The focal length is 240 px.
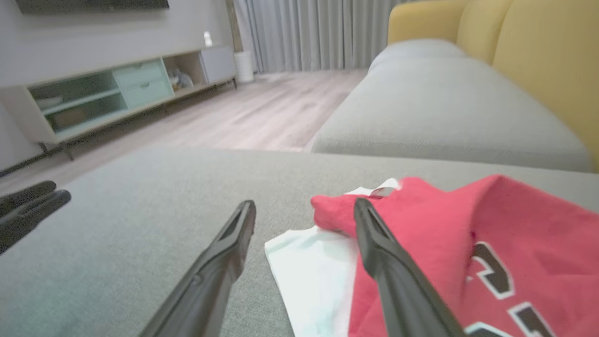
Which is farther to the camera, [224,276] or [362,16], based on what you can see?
[362,16]

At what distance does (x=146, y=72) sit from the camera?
1.994m

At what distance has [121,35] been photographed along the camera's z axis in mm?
2108

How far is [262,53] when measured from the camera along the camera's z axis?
3.761 m

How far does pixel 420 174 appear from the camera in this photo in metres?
0.328

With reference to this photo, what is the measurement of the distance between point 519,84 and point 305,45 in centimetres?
307.4

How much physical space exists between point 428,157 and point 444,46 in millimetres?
1633

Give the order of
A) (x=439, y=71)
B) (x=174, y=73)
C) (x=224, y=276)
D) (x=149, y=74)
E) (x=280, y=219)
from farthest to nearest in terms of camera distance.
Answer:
(x=174, y=73)
(x=149, y=74)
(x=439, y=71)
(x=280, y=219)
(x=224, y=276)

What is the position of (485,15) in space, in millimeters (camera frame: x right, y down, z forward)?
(1045, -865, 1382)

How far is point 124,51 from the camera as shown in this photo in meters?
2.143

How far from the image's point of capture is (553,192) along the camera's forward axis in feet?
0.866

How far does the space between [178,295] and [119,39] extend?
9.027 ft

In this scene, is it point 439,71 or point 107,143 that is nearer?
point 439,71

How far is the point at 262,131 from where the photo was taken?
5.459 ft

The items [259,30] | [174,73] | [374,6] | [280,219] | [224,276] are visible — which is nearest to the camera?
[224,276]

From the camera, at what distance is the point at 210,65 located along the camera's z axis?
258.5cm

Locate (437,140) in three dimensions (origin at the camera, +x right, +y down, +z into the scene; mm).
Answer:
(284, -58, 505)

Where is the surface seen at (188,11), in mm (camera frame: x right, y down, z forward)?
(-1185, -1677, 2705)

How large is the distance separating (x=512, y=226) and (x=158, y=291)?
0.298m

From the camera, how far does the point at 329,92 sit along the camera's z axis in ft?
7.757

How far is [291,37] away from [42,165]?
3.088 m

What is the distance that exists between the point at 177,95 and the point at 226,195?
232.2cm

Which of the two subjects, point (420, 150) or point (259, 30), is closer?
point (420, 150)
